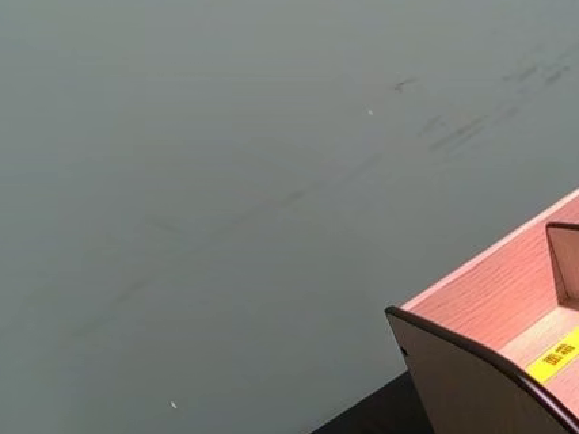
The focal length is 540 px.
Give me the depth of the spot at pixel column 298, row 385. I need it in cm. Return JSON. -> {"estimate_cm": 44.9}
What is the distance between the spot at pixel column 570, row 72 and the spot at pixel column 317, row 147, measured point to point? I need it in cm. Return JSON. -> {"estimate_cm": 23.3}
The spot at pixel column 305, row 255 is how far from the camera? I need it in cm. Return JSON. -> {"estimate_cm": 42.2}
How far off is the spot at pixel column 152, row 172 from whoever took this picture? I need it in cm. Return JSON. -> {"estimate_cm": 37.7}
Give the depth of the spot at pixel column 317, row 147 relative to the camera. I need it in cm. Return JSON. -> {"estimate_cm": 40.1}
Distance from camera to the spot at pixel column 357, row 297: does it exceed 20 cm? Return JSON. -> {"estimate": true}
